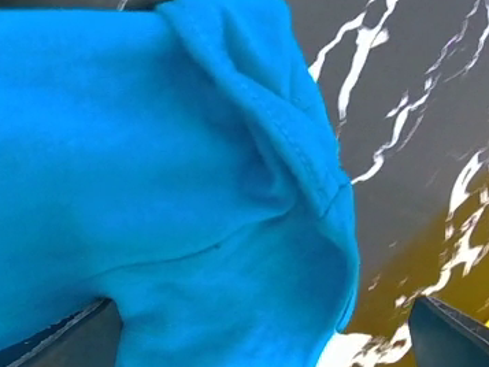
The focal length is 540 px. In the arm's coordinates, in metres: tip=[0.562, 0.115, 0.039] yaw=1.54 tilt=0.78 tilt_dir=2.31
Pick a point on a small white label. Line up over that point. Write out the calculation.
Small white label: at (336, 360)
Where the gripper would land: (240, 295)
Gap right in the picture ≈ 0.059 m
Gap up in the picture ≈ -0.055 m
Picture right, in the arm's axes = (cos(yaw), sin(yaw)) = (cos(1.54), sin(1.54)) = (0.031, 1.000)
Picture up, in the arm's axes = (-sin(yaw), cos(yaw)) = (-1.000, 0.031)
Move = gap right * picture right + gap up * picture up = 0.059 * (0.031, 1.000) + (-0.055) * (-1.000, 0.031) = (0.057, 0.057) m
Target = tip + move = (0.562, 0.115) + (0.057, 0.057) = (0.619, 0.172) m
Length of the move = sqrt(0.057^2 + 0.057^2) = 0.081 m
Already lined up (within 0.02 m)? 0.081 >= 0.02, so no
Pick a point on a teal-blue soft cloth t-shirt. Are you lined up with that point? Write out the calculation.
Teal-blue soft cloth t-shirt: at (29, 163)
Where the gripper would land: (240, 295)
Gap right in the picture ≈ -0.050 m
Gap up in the picture ≈ 0.043 m
Picture right, in the arm's axes = (cos(yaw), sin(yaw)) = (cos(1.54), sin(1.54)) = (0.031, 1.000)
Picture up, in the arm's axes = (-sin(yaw), cos(yaw)) = (-1.000, 0.031)
Move = gap right * picture right + gap up * picture up = -0.050 * (0.031, 1.000) + 0.043 * (-1.000, 0.031) = (-0.045, -0.049) m
Target = tip + move = (0.562, 0.115) + (-0.045, -0.049) = (0.517, 0.066) m
Length of the move = sqrt((-0.045)^2 + (-0.049)^2) = 0.067 m
Lined up (within 0.02 m)? 0.067 >= 0.02, so no
